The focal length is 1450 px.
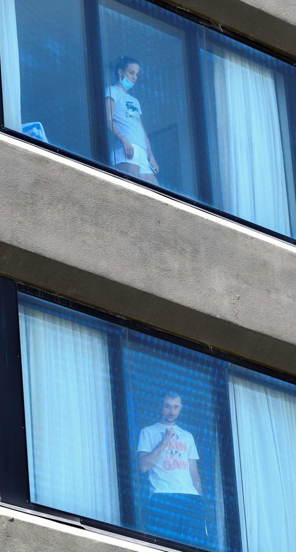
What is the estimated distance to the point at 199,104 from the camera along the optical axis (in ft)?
57.1

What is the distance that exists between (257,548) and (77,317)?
3.25 m

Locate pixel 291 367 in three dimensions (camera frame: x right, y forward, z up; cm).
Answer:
(166, 1681, -106)

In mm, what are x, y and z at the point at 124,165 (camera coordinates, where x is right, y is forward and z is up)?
(-265, 16234, 1241)

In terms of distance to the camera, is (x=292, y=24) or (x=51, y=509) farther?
(x=292, y=24)

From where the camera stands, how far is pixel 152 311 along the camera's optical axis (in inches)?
614

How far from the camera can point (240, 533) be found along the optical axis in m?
15.7

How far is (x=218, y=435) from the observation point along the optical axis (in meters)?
16.0

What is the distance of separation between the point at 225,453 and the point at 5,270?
3350 millimetres

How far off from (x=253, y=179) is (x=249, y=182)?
0.09 m

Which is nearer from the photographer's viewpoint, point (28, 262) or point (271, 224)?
point (28, 262)

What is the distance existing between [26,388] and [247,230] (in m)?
3.59

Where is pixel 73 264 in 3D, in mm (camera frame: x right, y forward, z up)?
(-766, 14868, 117)

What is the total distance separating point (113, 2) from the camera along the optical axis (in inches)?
666

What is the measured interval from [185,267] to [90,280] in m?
1.23

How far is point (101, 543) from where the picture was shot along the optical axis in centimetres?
1379

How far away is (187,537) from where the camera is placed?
1513cm

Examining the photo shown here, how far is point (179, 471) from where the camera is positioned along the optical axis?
611 inches

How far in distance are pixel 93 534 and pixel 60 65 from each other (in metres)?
5.32

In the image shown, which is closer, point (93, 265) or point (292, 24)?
point (93, 265)

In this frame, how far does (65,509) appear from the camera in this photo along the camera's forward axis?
561 inches
